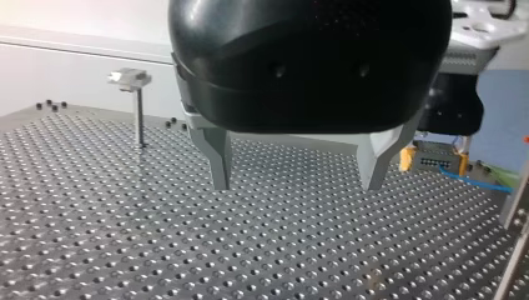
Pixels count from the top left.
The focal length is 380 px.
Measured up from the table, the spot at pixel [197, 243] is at 0.0 centimetres.
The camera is 21.7 centimetres above the table.
